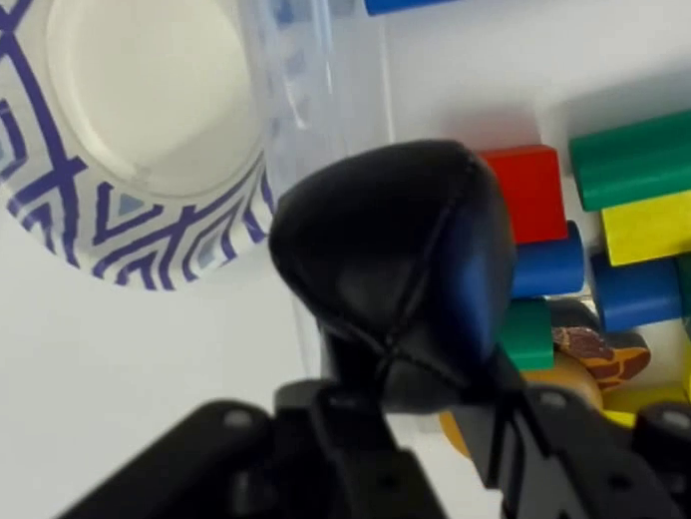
Estimate how far from the lens the plastic box near column 314, row 87 is. In m, please. Digits only.
0.232
Which is more close to camera, the point at column 257, row 309 or the point at column 181, row 108?
point at column 181, row 108
Checking: how far is the point at column 132, row 431 from my camera right now (m)? Digits only.
0.397
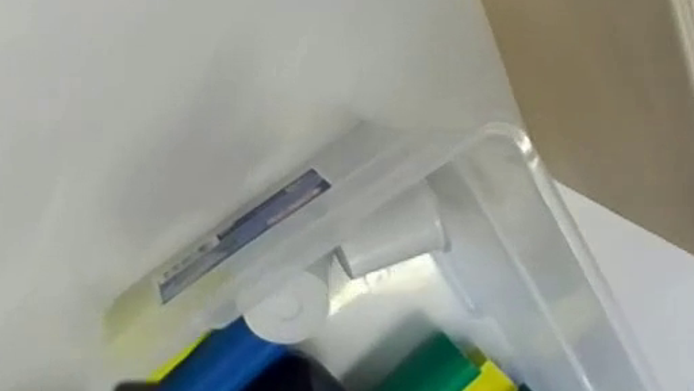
Estimate how far from the lens the plastic box near column 541, row 256 is. In m, please. Digits only.
0.416
Checking: how far is the point at column 333, row 244 from my camera right now (m)? Digits only.
0.380
